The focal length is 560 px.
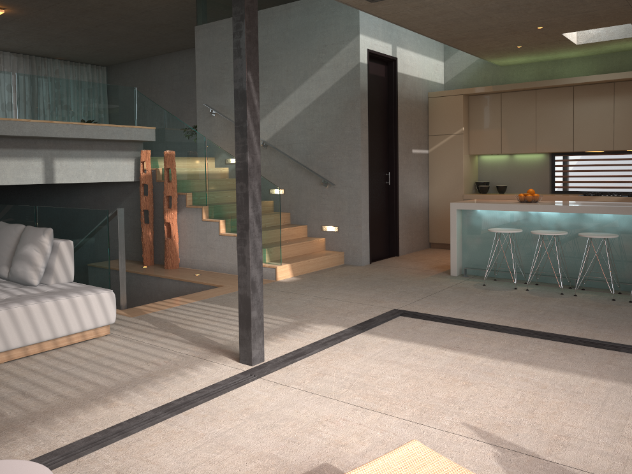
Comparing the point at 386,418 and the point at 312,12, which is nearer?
the point at 386,418

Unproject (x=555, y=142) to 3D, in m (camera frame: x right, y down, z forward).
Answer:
(3.52, -1.39, 8.19)

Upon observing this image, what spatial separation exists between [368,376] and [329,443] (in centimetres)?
92

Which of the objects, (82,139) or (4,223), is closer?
(4,223)

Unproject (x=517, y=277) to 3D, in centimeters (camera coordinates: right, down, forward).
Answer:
(236, 47, 666)

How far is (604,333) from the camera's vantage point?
14.8 ft

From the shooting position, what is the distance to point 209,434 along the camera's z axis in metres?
2.97

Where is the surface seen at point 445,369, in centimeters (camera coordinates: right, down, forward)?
(86, 88, 383)

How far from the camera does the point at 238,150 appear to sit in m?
3.77

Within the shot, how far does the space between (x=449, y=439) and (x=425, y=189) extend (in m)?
6.64

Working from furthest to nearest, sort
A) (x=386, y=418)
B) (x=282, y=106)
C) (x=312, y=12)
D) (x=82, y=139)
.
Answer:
(x=282, y=106) → (x=312, y=12) → (x=82, y=139) → (x=386, y=418)

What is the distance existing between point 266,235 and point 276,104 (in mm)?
2430

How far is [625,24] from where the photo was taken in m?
6.98

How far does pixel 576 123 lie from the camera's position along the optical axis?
798 cm

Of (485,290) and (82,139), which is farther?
(82,139)

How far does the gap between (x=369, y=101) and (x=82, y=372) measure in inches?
207

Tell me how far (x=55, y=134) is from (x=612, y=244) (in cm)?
653

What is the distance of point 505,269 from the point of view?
6.73 meters

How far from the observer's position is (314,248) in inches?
311

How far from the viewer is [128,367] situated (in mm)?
3923

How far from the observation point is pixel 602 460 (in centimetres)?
265

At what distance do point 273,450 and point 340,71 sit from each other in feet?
19.3

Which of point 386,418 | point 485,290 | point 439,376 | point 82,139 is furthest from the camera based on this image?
point 82,139
